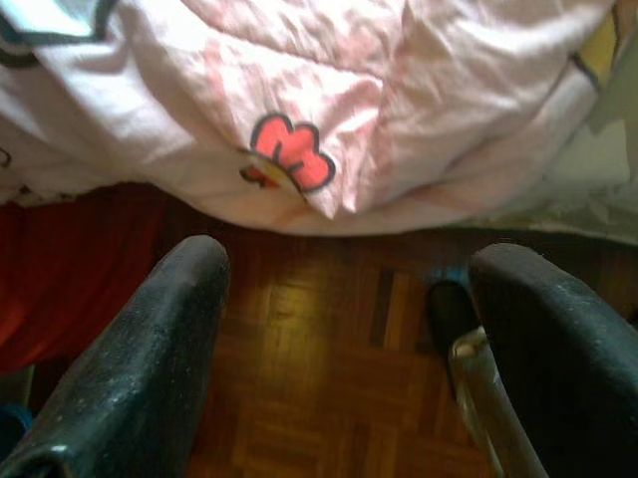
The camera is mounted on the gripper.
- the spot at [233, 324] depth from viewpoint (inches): 28
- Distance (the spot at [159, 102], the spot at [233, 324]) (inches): 20
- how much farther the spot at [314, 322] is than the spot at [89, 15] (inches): 17
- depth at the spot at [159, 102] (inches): 10
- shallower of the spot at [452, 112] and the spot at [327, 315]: spot at [452, 112]
